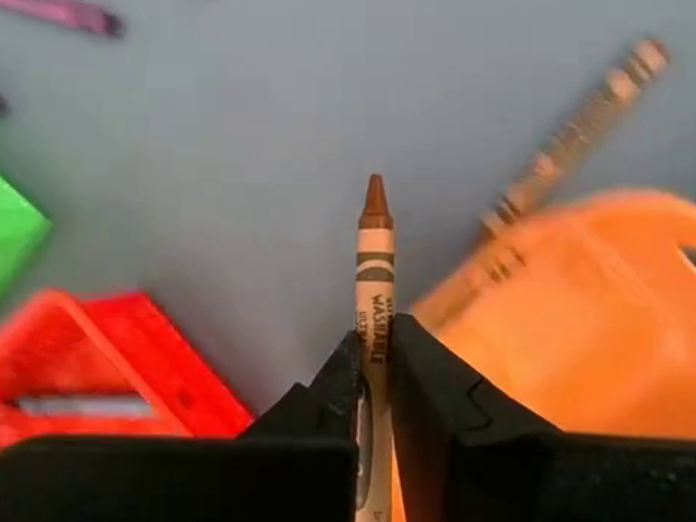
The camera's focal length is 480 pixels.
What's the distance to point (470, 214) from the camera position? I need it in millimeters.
185 millimeters.
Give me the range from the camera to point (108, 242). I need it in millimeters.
199 millimeters.
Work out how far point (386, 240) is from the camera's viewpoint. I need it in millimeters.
105 millimeters.
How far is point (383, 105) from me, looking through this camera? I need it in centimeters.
17.8 centimeters.
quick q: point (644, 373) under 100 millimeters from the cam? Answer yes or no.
No.
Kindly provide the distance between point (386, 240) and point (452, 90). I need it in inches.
3.7 inches.
